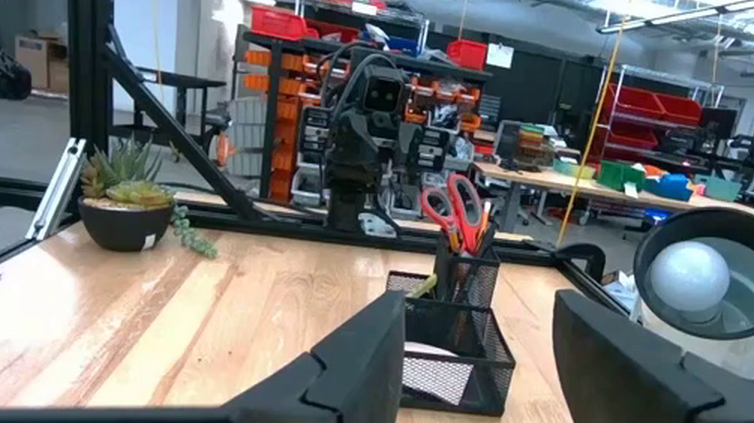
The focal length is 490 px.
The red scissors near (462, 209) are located 0.44 m from the end effector's fingertips.
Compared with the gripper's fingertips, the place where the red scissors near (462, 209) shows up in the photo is higher.
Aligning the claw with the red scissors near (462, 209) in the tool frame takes 0.03 m right and 0.12 m down.
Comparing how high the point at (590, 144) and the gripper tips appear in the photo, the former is higher.
